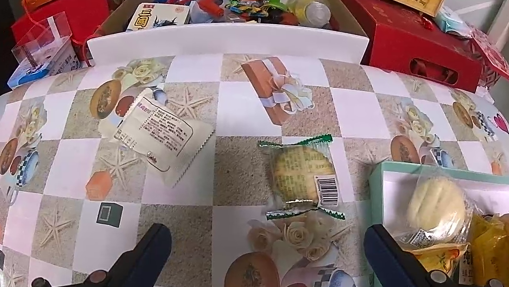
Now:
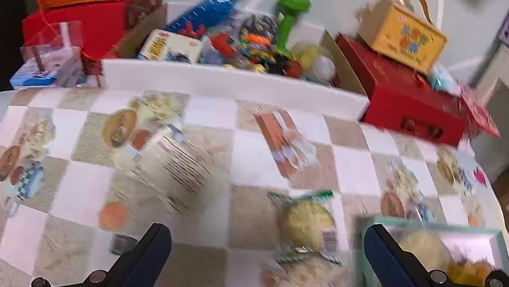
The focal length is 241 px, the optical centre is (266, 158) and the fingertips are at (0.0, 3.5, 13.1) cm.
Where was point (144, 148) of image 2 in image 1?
[127, 113]
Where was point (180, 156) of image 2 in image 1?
[160, 114]
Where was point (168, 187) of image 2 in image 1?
[149, 147]
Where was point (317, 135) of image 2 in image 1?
[313, 79]
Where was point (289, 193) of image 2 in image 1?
[281, 141]
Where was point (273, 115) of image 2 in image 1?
[263, 63]
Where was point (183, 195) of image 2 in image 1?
[164, 153]
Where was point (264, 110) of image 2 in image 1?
[252, 59]
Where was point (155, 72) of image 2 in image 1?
[138, 40]
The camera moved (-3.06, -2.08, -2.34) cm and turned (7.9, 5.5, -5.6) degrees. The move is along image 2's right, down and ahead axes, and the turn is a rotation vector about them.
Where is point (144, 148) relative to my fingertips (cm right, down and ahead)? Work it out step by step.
In image 1: (127, 113)
Lens distortion: too large to triangulate
Depth ≈ 22.0 cm
Right of the camera ≈ -12.3 cm
Down from the camera ≈ -1.0 cm
Offset = (right, down, depth) − fingertips = (-12.3, -1.0, 22.0) − (0.0, 3.5, 13.1) = (-12.3, -4.5, 8.9) cm
Would the fingertips close on that exact spot? no
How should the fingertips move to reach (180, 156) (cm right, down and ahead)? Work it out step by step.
In image 1: (160, 114)
Lens distortion: too large to triangulate
Depth ≈ 21.8 cm
Right of the camera ≈ -8.1 cm
Down from the camera ≈ -0.3 cm
Offset = (right, down, depth) − fingertips = (-8.1, -0.3, 21.8) − (0.0, 3.5, 13.1) = (-8.1, -3.8, 8.7) cm
Would the fingertips close on that exact spot? no
